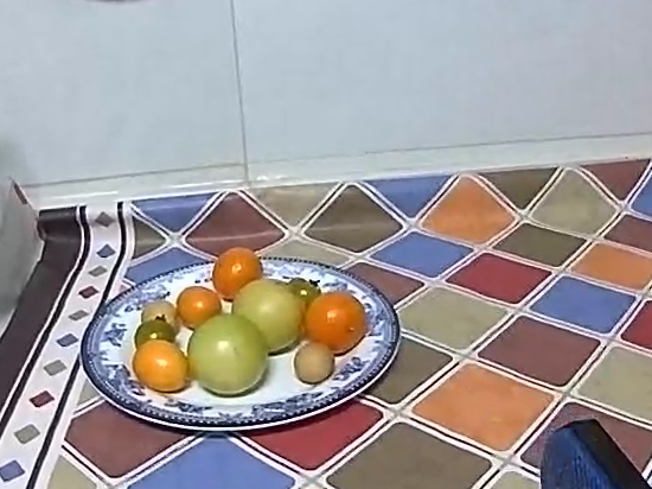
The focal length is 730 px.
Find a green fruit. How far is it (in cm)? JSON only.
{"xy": [227, 351], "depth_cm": 43.8}
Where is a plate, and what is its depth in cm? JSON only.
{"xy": [280, 399], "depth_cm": 43.6}
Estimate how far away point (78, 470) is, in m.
0.395
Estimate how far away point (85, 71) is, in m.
0.642
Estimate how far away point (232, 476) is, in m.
0.385
